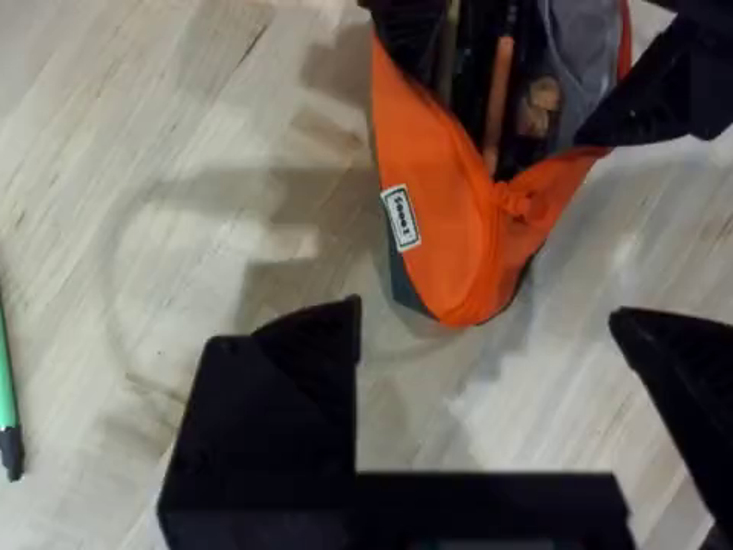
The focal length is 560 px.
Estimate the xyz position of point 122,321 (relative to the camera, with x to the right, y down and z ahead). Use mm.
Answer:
(-149, 29, 340)

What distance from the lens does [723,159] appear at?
0.40 m

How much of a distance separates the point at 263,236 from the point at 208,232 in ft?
0.11

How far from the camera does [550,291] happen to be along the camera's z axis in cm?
38.0

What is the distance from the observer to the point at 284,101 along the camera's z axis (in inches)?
13.79

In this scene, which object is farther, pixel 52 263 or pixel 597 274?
pixel 597 274

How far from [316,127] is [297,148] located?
0.061 ft

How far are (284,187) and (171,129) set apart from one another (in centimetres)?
7.6

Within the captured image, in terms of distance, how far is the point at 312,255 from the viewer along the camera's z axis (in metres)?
0.36

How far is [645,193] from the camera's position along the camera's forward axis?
1.273 feet

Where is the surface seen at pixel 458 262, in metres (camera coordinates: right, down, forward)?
(0.050, -0.007, 0.303)

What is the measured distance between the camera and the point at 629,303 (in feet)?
1.28

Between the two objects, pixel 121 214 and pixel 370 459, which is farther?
pixel 370 459

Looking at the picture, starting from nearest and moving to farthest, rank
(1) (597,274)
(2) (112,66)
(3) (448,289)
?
(3) (448,289), (2) (112,66), (1) (597,274)

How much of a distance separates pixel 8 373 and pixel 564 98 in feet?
1.20

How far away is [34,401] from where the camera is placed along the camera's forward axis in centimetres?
33.4

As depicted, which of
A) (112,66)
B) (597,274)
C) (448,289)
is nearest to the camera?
(448,289)

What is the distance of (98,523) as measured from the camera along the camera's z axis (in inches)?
13.40

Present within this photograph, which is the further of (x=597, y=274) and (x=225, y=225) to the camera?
(x=597, y=274)

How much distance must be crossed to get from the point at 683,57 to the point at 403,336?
21.5 cm

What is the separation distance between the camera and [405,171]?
1.026ft

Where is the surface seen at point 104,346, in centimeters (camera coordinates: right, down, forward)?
(-16.0, 4.3, 33.9)

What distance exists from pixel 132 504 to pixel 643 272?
0.37m
